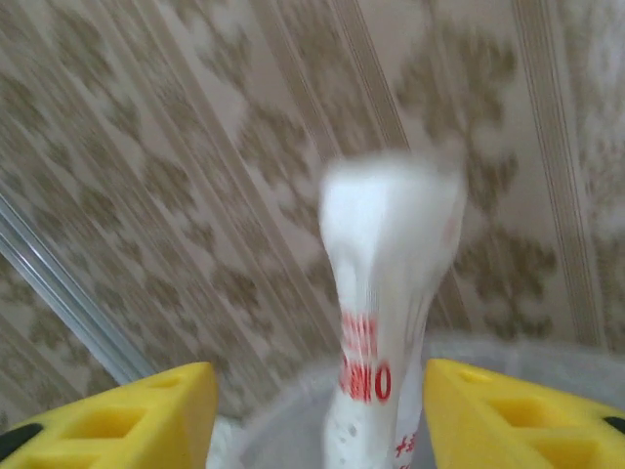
the spot at pixel 34,120 z distance from camera:
16.3 inches
distance from camera to the spot at pixel 229,52:
10.7 inches
the spot at pixel 122,192 distance from lens:
16.7 inches
